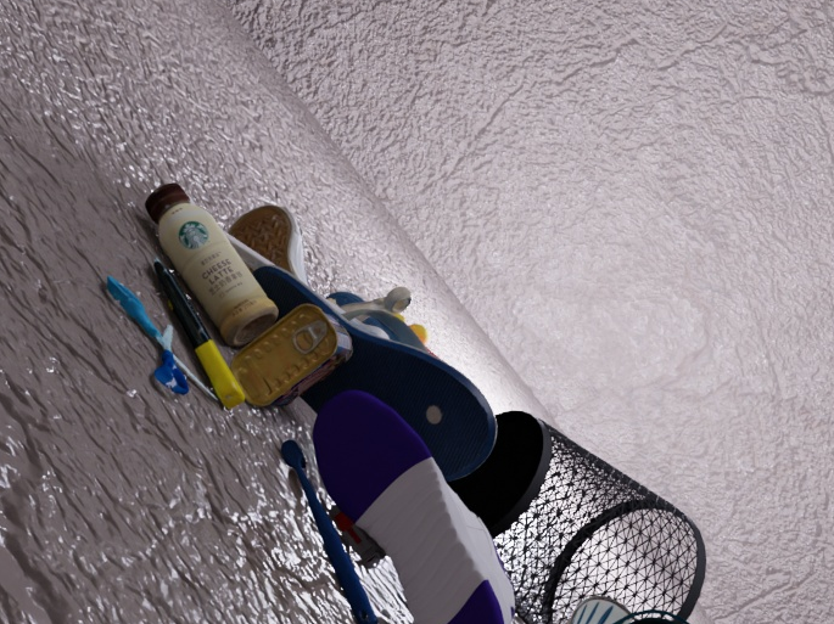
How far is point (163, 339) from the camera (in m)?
0.846
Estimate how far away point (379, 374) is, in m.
0.988
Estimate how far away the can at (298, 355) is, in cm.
97.1
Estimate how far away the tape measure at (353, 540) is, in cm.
95.4
